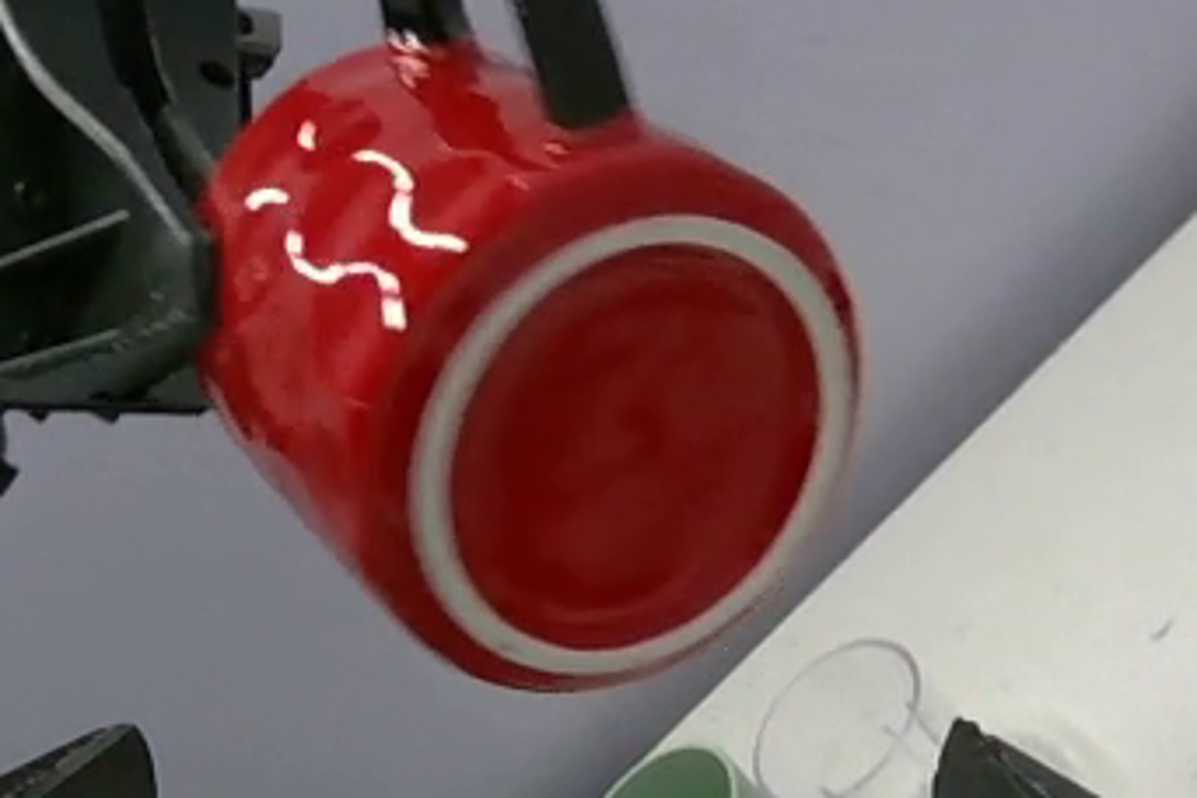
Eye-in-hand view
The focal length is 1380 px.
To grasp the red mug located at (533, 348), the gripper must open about 8.2 centimeters.
